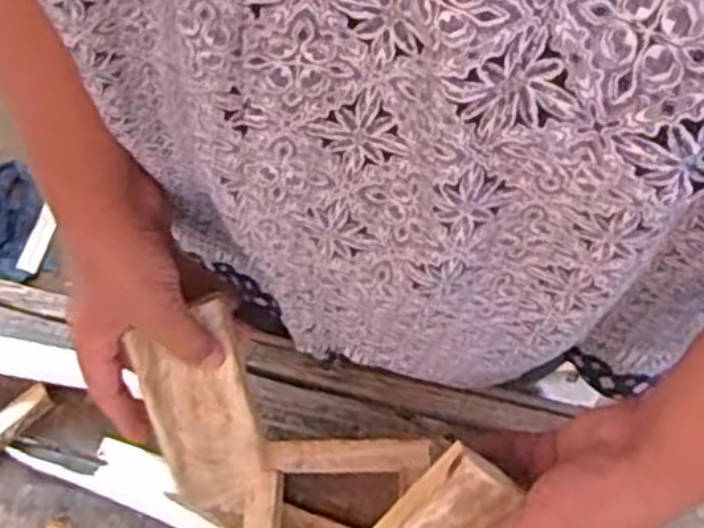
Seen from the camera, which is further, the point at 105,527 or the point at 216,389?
the point at 105,527

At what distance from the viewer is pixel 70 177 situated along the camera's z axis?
0.429 metres

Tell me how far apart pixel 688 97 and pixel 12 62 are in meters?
0.319

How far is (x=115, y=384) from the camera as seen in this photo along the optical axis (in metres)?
0.528

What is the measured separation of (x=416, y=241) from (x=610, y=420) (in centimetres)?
21.4

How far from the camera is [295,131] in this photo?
275mm

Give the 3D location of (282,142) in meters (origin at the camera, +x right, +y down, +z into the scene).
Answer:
(-0.023, -0.040, 0.279)

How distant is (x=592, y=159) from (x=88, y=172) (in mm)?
291

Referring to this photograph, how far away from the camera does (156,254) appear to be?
47.0cm

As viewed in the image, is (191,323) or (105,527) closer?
(191,323)

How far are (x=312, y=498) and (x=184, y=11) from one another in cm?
42.9

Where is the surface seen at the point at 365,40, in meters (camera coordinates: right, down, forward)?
(0.004, -0.063, 0.235)

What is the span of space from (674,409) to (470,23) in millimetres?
282

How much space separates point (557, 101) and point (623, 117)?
0.017 metres

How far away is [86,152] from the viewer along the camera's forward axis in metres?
0.428

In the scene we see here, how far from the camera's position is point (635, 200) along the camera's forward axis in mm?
223

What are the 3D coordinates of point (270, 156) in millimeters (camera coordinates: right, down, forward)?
(-27, -37, 289)

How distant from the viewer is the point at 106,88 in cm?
34.9

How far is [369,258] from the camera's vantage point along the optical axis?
32.2 cm

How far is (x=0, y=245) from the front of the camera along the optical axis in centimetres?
129.4
